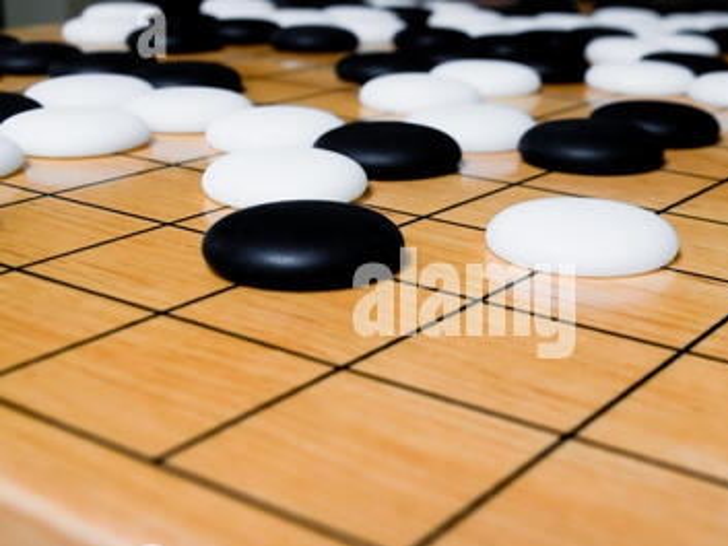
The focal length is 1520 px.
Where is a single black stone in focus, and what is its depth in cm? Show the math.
Location: (302, 246)
Edges: (203, 250), (403, 242)
Size in the image = √((403 − 203)² + (250 − 242)²) = 200 px
Real size ≈ 2.2 cm
Depth = focal length × real size / size in the image = 1520 × 2.2 / 200 = 16.7 cm
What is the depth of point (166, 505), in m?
0.128
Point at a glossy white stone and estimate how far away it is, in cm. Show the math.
Location: (582, 237)
Edges: (487, 231), (679, 244)
Size in the image = √((679 − 487)² + (244 − 231)²) = 192 px
Real size ≈ 2.2 cm
Depth = focal length × real size / size in the image = 1520 × 2.2 / 192 = 17.4 cm
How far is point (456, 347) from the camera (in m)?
0.155
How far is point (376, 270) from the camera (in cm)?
16.9
